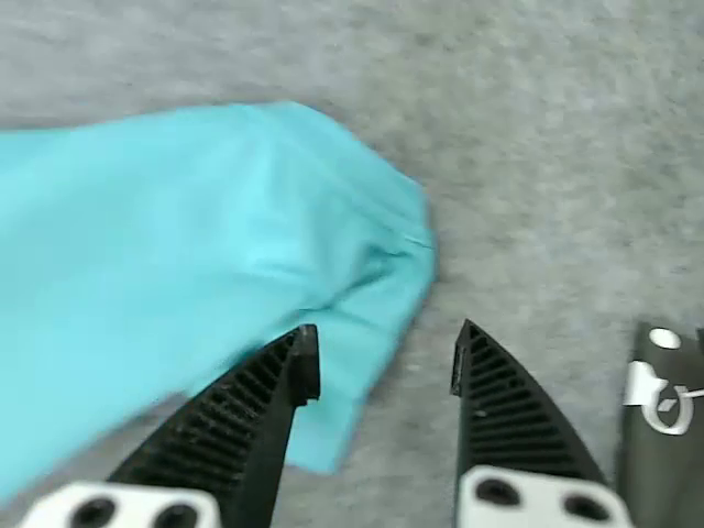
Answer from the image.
Operator: How far off is the teal shirt at (x=166, y=243) from whoever took this picture, in cm? Number only.
Robot: 21.8
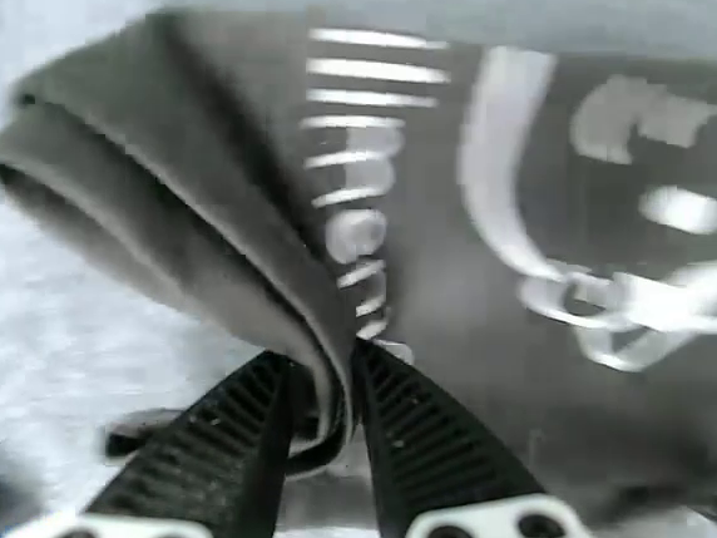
Operator: How far off is pixel (x=515, y=475) from whoever took this picture, in cm? Number only.
Robot: 8.6
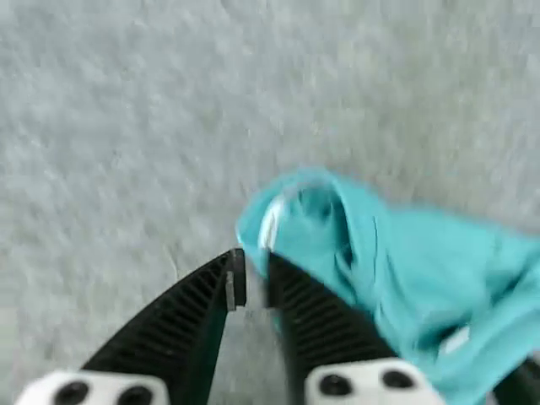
Operator: How far off is pixel (x=456, y=170) from whoever took this picture, in cm? Number only.
Robot: 21.8
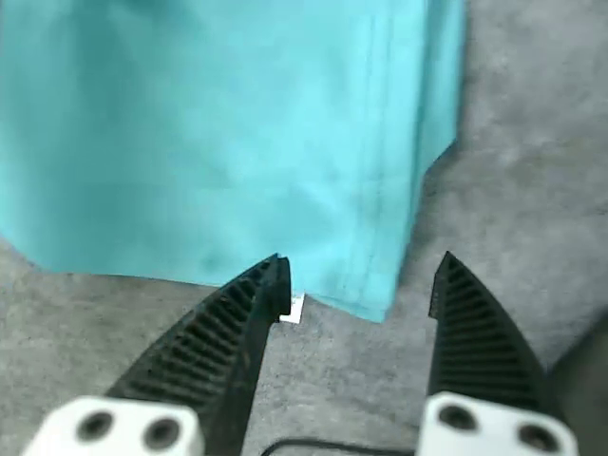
Operator: How far off is pixel (x=268, y=201) from whoever took this picture, in cm? Number only.
Robot: 17.5
